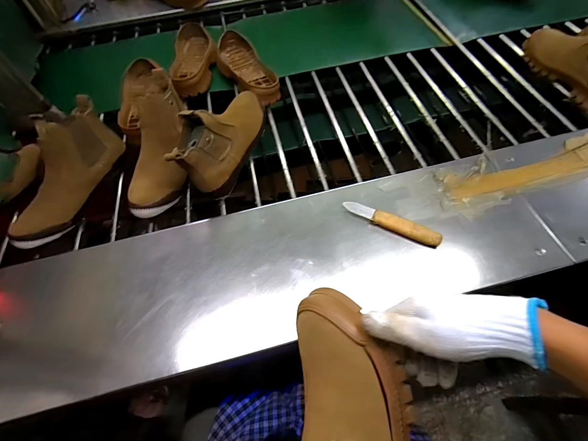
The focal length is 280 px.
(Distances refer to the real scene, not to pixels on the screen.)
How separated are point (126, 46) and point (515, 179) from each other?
113.6 centimetres

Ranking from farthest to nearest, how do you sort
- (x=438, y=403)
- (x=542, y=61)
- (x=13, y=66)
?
1. (x=438, y=403)
2. (x=542, y=61)
3. (x=13, y=66)

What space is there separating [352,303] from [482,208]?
0.320 meters

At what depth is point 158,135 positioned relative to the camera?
0.558m

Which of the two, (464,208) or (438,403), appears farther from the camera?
(438,403)

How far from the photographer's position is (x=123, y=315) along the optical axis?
427 mm

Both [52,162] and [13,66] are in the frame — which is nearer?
[52,162]

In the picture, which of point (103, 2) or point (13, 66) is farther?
point (103, 2)

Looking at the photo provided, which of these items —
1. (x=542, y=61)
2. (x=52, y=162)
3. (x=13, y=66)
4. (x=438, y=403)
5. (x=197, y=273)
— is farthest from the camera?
(x=438, y=403)

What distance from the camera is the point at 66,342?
0.421 m

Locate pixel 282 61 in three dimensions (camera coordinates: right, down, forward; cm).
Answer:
(-3.1, -44.1, 78.2)

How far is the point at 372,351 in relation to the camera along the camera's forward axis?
11.81 inches

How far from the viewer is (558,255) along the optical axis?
0.433 m

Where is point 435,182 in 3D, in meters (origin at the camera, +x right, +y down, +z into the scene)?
(0.261, -0.070, 0.519)

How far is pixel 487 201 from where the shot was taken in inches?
19.45

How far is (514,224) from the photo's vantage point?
0.471 metres

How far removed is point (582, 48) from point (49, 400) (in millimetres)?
1176

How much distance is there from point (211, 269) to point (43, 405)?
268 millimetres

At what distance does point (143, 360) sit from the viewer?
0.391 metres

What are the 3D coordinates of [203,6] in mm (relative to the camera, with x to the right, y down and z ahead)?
(-296, -698, 922)

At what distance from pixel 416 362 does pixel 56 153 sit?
2.142 ft

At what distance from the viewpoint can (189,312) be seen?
0.424 meters

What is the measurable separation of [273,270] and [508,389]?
3.288 feet
